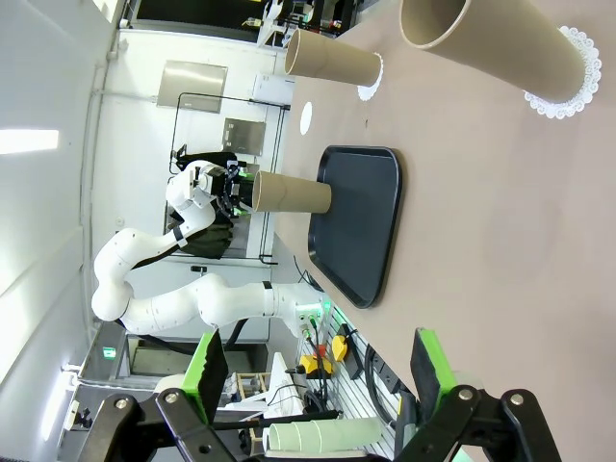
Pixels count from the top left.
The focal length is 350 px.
The point at (397, 372) appears at a camera distance of 0.46 meters.
The camera is separated from the point at (272, 348) by 4.49 meters.
The range from the camera to the point at (42, 183) is 2.41 meters.
